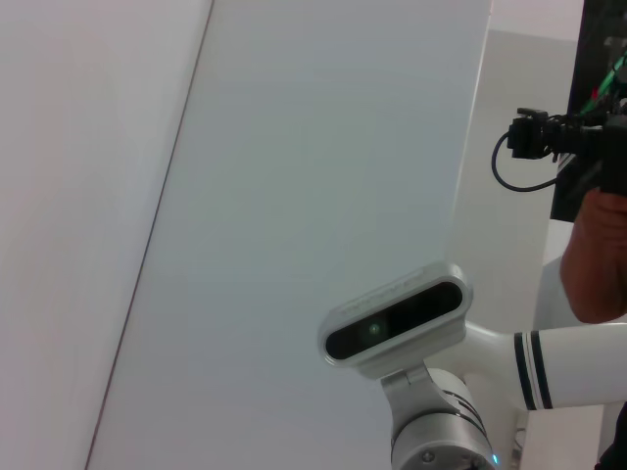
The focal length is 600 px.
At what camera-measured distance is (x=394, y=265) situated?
776mm

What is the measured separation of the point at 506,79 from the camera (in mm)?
2051

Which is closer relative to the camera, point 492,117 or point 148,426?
point 148,426

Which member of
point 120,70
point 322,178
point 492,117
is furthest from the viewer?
point 492,117

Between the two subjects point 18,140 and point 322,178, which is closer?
point 18,140

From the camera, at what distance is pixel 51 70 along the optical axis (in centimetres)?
55.2

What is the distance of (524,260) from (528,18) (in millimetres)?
858

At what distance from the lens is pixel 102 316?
0.72 metres

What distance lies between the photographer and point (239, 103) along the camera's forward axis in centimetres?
83.3

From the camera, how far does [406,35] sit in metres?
0.83

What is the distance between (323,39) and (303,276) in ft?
1.10

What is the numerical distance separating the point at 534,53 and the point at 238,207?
5.377ft

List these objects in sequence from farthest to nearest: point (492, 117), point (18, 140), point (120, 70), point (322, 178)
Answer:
point (492, 117) → point (322, 178) → point (120, 70) → point (18, 140)

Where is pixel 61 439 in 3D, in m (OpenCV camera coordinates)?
(-0.281, 0.230, 0.689)

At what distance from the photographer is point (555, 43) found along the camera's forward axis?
2065 mm

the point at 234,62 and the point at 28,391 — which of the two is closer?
the point at 28,391

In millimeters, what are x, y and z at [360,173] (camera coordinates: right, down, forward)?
(71, -86, 802)

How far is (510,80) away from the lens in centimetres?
204.9

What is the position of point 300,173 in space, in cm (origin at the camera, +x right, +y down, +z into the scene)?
(-0.9, -8.7, 80.8)

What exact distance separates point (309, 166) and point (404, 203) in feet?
0.45

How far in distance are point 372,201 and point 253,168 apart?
0.17 meters

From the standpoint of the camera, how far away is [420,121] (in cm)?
81.2

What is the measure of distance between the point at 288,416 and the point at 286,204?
0.28 m
